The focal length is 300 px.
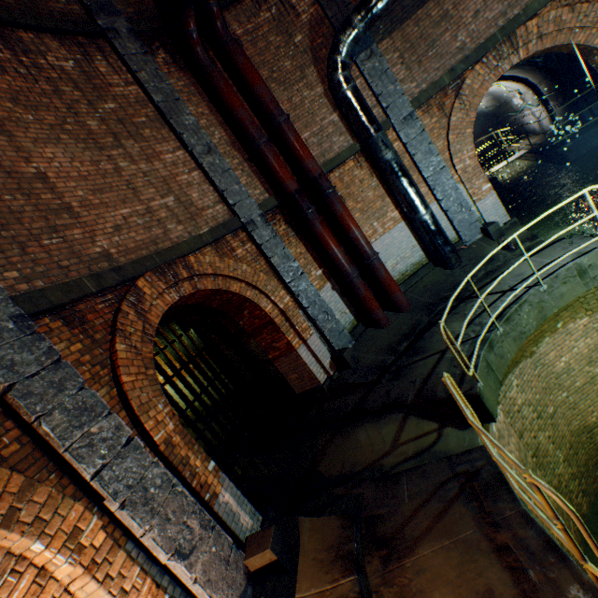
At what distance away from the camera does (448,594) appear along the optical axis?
2883 mm

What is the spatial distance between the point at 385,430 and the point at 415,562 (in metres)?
2.39

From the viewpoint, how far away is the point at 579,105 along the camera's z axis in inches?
432

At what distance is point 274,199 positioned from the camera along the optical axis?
25.9ft

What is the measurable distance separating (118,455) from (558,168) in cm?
1650

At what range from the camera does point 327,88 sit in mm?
8531

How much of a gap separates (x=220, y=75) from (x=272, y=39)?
2.31 m

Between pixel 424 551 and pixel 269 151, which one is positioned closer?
pixel 424 551

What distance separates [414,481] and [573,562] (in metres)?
1.81

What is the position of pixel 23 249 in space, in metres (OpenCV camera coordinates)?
(-3.56, -0.65, 3.87)

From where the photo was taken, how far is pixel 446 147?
8.80 m

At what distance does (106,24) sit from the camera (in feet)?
21.3

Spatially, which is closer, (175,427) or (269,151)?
(175,427)

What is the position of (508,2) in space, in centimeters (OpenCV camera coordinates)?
(517, -731, 737)

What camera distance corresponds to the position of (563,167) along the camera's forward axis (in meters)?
11.5

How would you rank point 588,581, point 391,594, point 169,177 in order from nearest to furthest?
point 588,581 < point 391,594 < point 169,177

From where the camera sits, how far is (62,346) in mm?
3605

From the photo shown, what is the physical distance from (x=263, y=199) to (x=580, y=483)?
1003 centimetres

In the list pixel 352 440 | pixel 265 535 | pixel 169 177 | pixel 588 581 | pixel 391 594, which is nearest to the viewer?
pixel 588 581

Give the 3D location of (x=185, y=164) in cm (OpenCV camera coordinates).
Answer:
(-262, -310, 691)

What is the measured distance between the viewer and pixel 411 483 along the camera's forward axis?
4184 millimetres

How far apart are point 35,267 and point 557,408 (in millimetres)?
10081

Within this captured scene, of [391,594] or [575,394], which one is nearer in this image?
[391,594]
